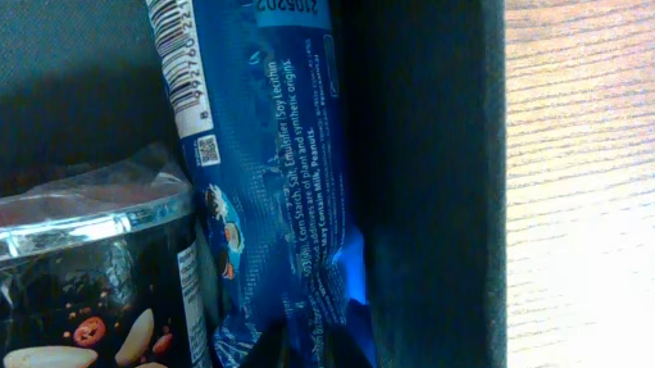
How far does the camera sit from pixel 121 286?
0.086m

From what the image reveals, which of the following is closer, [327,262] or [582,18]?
[327,262]

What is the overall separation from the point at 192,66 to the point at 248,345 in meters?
0.063

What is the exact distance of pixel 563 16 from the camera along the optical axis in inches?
5.86

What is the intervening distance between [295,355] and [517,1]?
133mm

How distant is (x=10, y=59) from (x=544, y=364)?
0.210 m

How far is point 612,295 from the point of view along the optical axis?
0.554 feet

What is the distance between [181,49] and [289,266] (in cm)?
5.2

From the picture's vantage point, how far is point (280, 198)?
0.088 metres

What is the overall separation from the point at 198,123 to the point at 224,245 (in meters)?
0.028

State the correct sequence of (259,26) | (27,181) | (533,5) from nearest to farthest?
(259,26) < (27,181) < (533,5)

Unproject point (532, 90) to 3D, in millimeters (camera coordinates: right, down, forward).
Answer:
(71, -32, 149)

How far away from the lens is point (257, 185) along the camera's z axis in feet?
0.288

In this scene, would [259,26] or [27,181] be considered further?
[27,181]

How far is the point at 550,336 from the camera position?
0.540 ft

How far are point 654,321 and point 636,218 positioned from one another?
0.046 meters

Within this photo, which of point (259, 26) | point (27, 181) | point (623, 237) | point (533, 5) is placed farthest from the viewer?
point (623, 237)

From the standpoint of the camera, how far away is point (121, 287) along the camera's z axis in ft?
0.283

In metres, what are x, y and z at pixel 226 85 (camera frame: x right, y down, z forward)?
(-0.021, -0.020, 0.086)

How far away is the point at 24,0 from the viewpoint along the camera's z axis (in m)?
0.109

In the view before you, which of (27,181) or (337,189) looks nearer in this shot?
(337,189)

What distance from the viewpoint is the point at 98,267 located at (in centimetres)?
8.3

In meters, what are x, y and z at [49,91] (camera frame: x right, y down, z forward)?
(-0.080, -0.027, 0.116)
